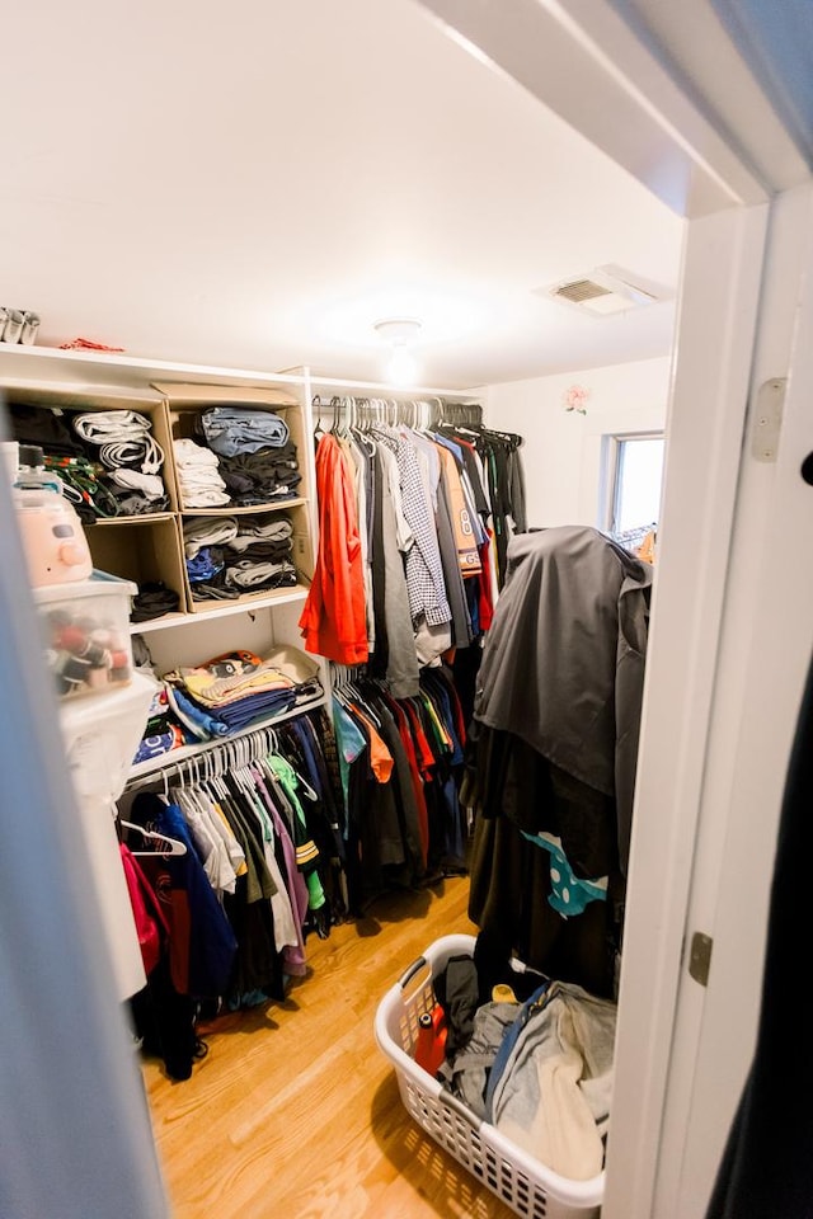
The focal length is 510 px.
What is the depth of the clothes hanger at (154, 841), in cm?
148.5
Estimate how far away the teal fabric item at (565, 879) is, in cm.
137.7
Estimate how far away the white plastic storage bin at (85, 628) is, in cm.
76.5
